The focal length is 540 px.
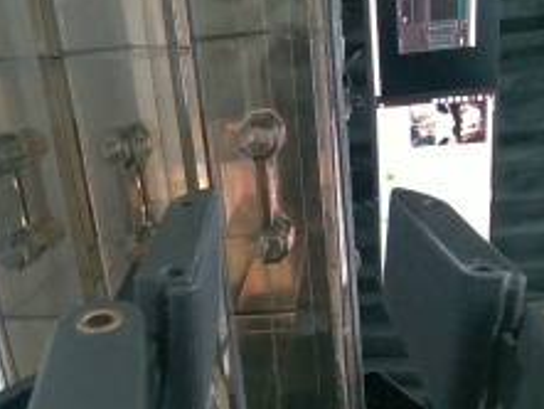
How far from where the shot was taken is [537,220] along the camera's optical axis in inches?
84.91

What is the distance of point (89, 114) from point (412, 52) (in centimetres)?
162.1

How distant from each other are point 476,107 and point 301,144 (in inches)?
65.92

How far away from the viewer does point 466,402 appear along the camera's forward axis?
79mm

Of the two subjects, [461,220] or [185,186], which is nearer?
[461,220]

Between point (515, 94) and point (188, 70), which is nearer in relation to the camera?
point (188, 70)

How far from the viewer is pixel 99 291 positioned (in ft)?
0.44

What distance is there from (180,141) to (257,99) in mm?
20

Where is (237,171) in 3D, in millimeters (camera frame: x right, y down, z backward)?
(-7, -7, -115)

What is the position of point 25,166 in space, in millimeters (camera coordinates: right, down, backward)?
(-57, -9, -122)

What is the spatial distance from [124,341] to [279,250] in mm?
60

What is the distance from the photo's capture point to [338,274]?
0.12 meters

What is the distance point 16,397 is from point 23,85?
0.07 meters

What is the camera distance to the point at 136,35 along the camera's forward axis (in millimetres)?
107

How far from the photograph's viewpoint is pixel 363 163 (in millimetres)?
1704

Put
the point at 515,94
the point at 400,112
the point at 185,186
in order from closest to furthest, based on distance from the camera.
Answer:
the point at 185,186 → the point at 400,112 → the point at 515,94

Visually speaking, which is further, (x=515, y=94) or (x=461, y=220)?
(x=515, y=94)

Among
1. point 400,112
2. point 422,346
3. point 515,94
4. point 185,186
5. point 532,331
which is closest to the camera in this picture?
point 532,331

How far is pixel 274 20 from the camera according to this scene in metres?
0.10

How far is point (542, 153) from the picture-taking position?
209.3 centimetres

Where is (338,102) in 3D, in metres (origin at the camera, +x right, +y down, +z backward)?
(0.013, -0.020, -0.105)

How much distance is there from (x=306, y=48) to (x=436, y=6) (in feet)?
5.38

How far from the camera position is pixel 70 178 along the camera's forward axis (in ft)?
0.40
